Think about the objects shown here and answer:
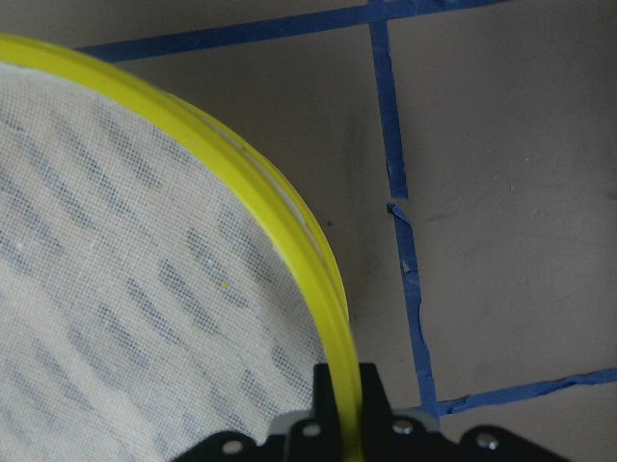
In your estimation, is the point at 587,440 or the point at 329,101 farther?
the point at 587,440

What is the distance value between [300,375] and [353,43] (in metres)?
0.180

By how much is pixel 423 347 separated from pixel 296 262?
0.589 feet

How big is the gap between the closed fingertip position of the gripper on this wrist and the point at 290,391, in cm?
1.9

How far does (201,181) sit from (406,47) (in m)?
0.158

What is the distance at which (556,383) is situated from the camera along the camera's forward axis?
283mm

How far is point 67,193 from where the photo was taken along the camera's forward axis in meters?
0.154

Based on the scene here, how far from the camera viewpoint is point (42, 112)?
144mm

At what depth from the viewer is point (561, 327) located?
0.278 metres

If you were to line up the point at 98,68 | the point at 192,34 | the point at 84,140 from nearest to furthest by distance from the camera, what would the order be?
1. the point at 98,68
2. the point at 84,140
3. the point at 192,34

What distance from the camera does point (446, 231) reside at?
265 mm

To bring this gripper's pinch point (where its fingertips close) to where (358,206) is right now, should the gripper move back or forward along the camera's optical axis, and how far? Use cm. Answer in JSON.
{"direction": "forward", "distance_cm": 9.9}

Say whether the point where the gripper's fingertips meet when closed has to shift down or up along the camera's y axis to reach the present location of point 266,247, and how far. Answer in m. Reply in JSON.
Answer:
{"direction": "up", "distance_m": 0.052}

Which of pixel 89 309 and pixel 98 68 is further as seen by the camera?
pixel 89 309

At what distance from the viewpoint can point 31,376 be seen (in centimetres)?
17.0

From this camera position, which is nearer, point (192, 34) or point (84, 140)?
point (84, 140)

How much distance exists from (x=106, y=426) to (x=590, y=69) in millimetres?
306

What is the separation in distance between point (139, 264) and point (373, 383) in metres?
0.091

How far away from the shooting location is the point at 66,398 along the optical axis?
0.565 feet

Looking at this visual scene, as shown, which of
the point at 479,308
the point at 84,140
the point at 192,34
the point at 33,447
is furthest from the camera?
the point at 479,308

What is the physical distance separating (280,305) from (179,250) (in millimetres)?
40

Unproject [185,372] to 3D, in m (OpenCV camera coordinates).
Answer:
(-0.047, 0.053, 0.168)

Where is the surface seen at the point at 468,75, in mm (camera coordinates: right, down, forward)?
(89, -88, 253)

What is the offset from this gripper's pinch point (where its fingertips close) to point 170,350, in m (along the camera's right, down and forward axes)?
(-0.064, -0.013, 0.007)

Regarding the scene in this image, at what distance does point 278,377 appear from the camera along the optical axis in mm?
164

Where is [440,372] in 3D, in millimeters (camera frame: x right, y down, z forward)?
(80, 87, 276)

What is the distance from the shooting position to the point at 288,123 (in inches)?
9.86
